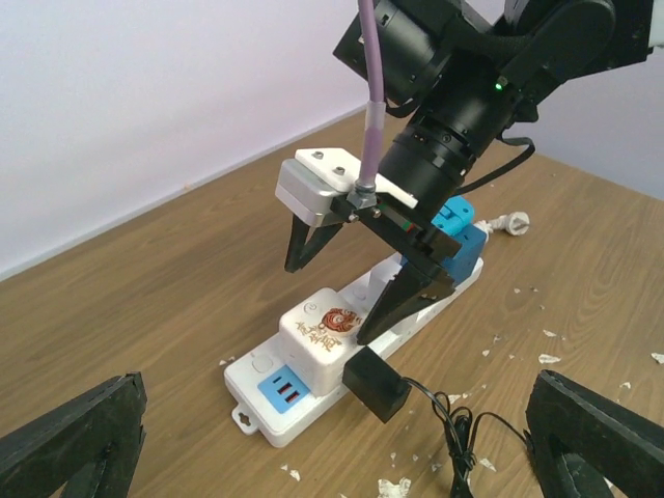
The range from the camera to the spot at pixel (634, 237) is 56.0 cm.
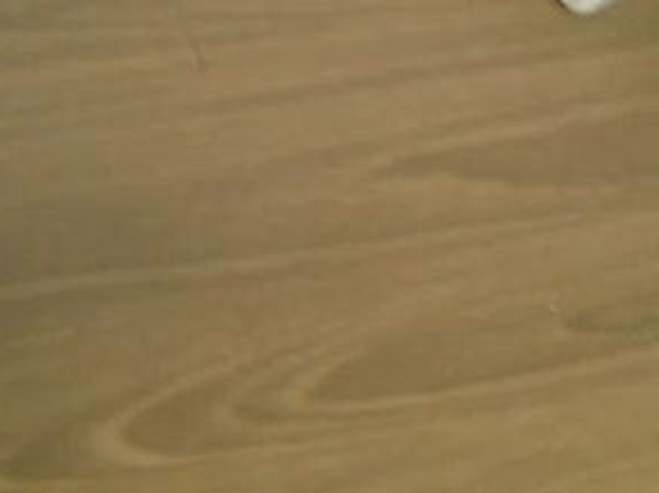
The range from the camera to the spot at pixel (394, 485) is 27.7 cm.
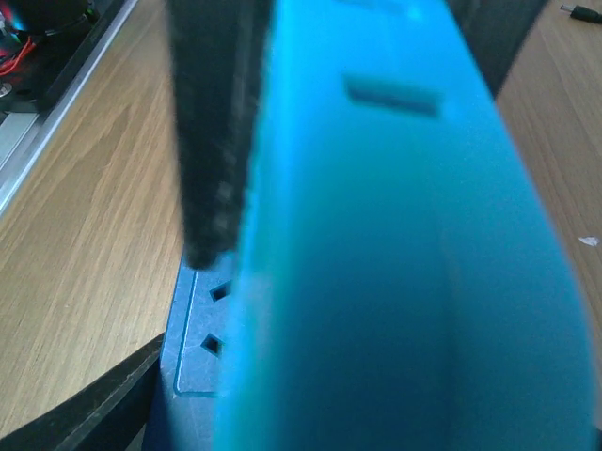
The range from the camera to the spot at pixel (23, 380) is 15.8 cm.
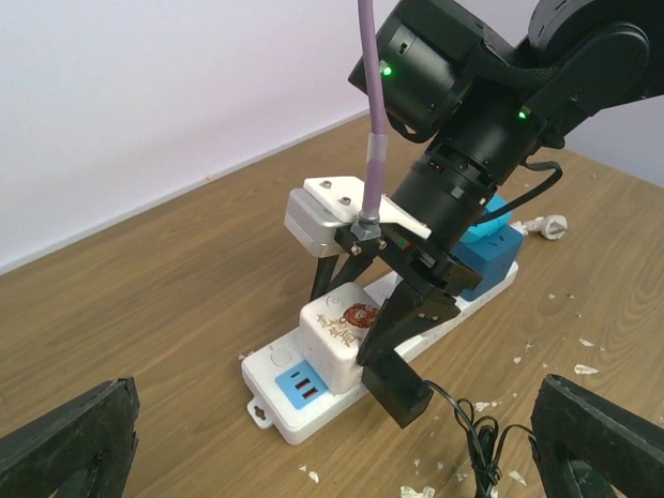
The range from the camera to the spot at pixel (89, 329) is 40.0 cm.
